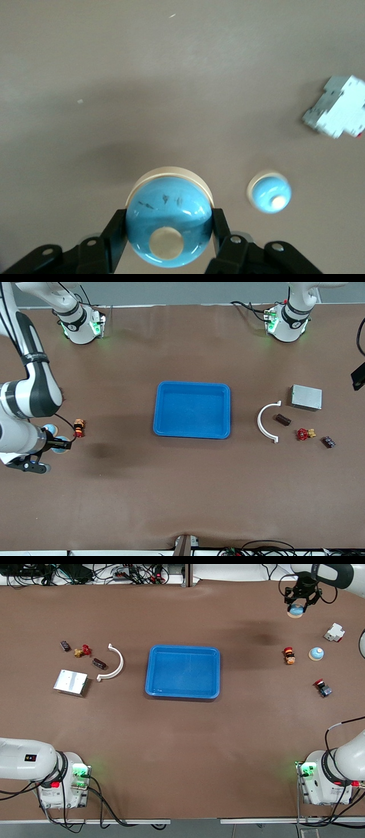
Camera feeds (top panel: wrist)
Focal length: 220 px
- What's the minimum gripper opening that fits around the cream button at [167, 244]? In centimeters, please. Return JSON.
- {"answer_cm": 1.9}
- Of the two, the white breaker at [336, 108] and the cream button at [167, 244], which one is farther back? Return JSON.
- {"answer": "white breaker"}
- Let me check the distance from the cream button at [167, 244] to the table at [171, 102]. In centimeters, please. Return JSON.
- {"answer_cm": 21.8}
